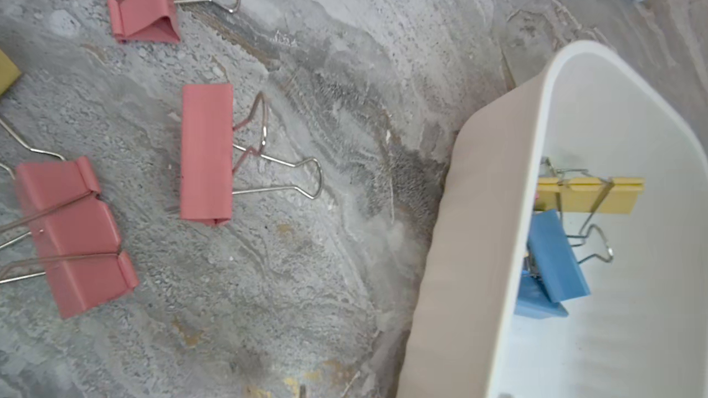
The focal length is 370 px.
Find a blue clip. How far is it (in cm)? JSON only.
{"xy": [548, 241], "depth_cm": 22.3}
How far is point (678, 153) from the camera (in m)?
0.215
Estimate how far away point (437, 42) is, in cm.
22.6
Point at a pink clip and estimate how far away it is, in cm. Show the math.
Location: (78, 229)
Opposite edges: (48, 162), (101, 303)
Apparent size = sqrt((101 - 48)**2 + (303 - 162)**2) = 151 px
True size ~ 4.9 cm
Depth = focal length * true size / apparent size = 370 * 4.9 / 151 = 12.0 cm
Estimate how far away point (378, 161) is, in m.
0.202
